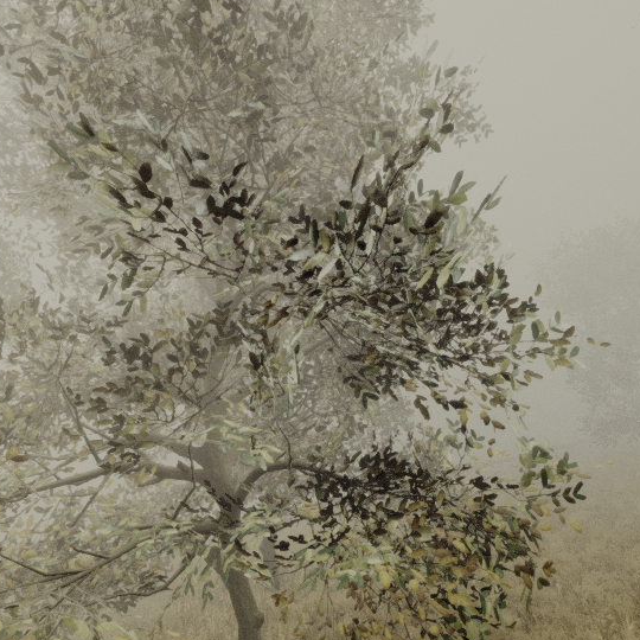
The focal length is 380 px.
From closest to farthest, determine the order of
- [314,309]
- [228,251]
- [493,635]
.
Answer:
1. [314,309]
2. [228,251]
3. [493,635]

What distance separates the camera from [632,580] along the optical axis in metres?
8.19

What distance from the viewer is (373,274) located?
4.40 meters

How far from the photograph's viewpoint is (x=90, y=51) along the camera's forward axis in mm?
3011

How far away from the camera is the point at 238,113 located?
4111 millimetres

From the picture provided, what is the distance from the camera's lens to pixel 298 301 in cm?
255

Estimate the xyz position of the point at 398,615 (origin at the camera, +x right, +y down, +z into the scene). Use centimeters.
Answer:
(82, 306, 409)

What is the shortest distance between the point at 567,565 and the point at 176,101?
12.0 metres

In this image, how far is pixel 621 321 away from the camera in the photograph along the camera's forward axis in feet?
95.0

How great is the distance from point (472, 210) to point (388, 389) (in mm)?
6845

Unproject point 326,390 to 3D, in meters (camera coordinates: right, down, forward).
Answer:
(0.15, 1.53, 8.50)

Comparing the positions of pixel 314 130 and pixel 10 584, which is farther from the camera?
pixel 314 130

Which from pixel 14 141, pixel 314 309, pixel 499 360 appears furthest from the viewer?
pixel 14 141

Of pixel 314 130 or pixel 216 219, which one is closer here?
pixel 216 219

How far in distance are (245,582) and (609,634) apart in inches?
225

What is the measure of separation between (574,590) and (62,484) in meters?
10.2

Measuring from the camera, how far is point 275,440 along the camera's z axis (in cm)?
838

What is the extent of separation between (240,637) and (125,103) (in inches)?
314

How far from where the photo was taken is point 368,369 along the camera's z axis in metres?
4.66

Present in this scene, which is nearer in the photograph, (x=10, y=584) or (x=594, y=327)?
(x=10, y=584)

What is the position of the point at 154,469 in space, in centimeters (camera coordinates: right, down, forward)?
(-195, 175, 457)

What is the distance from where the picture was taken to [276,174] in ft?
8.64

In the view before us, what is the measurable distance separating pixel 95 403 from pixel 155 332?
3.43 ft
